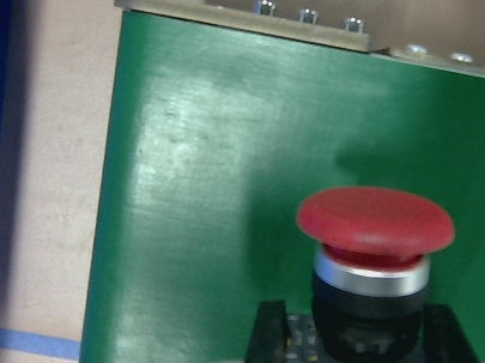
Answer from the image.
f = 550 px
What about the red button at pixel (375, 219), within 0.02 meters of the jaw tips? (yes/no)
no

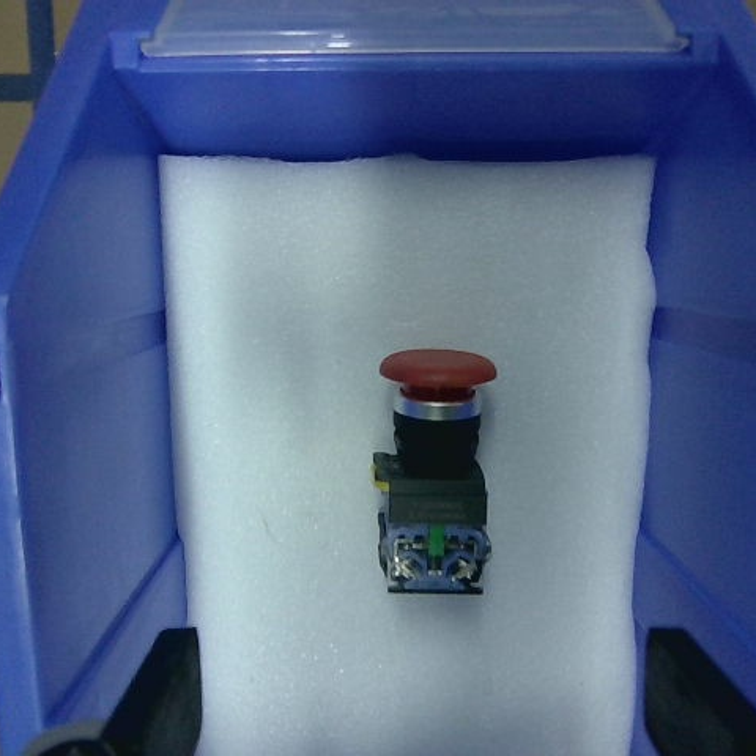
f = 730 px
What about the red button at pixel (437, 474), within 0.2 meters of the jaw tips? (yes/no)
yes

